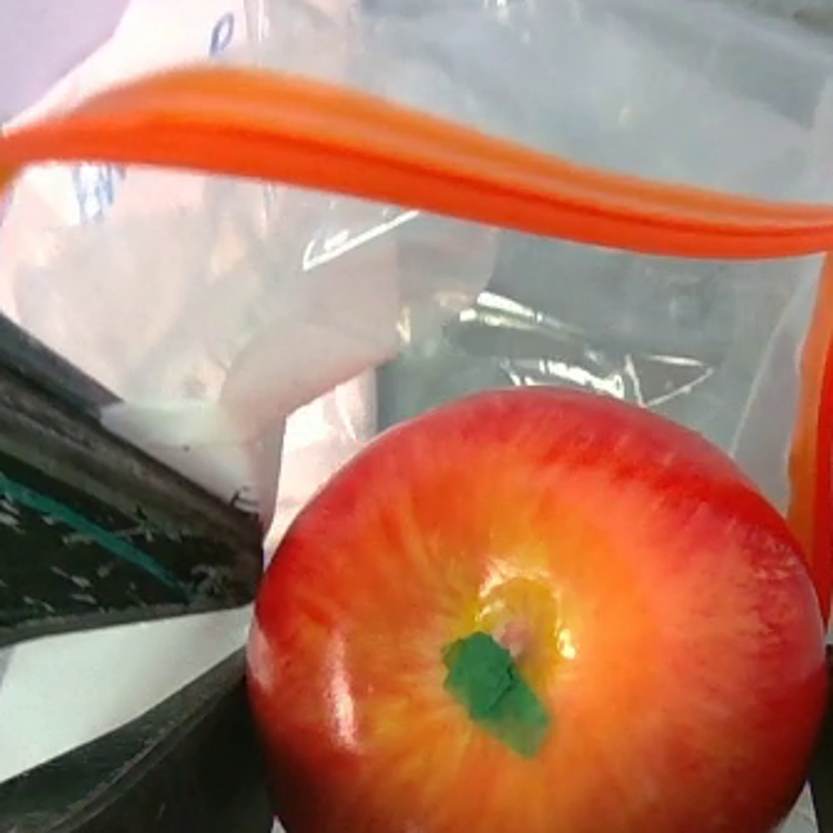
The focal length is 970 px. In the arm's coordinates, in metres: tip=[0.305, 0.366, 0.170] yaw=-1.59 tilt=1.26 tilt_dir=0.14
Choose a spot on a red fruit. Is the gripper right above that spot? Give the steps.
Red fruit: pixel (540, 630)
Going straight down, the gripper lands at: (547, 657)
Gap right in the image ≈ 0.020 m
Gap up in the image ≈ -0.008 m (measured parallel to the ground, though from here the point appears above the landing spot)
Image right, in the arm's axes = (cos(yaw), sin(yaw)) = (cos(-1.59), sin(-1.59)) = (-0.019, -1.000)
Image up, in the arm's axes = (-sin(yaw), cos(yaw)) = (1.000, -0.019)
Move = gap right * image right + gap up * image up = 0.020 * (-0.019, -1.000) + (-0.008) * (1.000, -0.019) = (-0.008, -0.020) m
Goal = tip + move = (0.305, 0.366) + (-0.008, -0.020) = (0.297, 0.346) m
Length of the move = sqrt((-0.008)^2 + (-0.020)^2) = 0.022 m
Lined up (within 0.02 m)? 0.022 >= 0.02, so no
